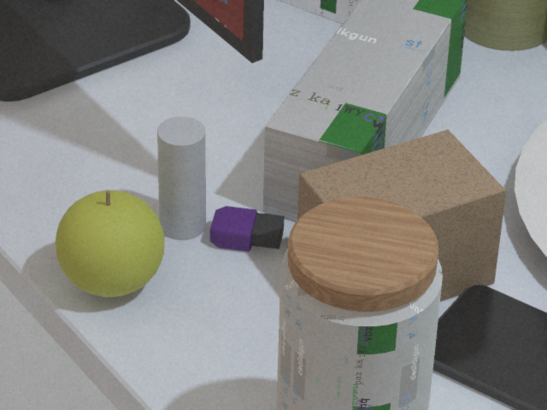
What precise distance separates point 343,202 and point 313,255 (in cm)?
4.6

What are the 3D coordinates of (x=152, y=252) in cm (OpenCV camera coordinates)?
(-7.1, 2.8, 111.1)

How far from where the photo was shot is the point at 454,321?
3.654ft

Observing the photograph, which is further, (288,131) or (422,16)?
(422,16)

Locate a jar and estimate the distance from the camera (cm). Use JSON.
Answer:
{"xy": [358, 308], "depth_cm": 93.0}

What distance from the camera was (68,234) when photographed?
110.6 centimetres

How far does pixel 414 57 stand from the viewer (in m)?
1.217

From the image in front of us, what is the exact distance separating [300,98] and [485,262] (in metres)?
0.157

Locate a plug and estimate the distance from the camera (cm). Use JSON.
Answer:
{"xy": [245, 229], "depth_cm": 116.5}

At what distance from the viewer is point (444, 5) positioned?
1.266 m

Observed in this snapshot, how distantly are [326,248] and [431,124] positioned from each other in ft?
1.148

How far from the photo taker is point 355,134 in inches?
45.35

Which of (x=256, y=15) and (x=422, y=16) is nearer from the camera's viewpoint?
(x=256, y=15)

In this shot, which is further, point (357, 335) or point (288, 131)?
point (288, 131)

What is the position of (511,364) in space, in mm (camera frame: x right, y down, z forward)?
(138, 92, 1087)

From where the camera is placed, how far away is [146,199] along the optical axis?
1210 mm

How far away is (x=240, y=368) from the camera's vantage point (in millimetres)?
1091

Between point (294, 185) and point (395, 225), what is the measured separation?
220mm

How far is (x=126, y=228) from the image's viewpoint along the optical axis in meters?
1.101
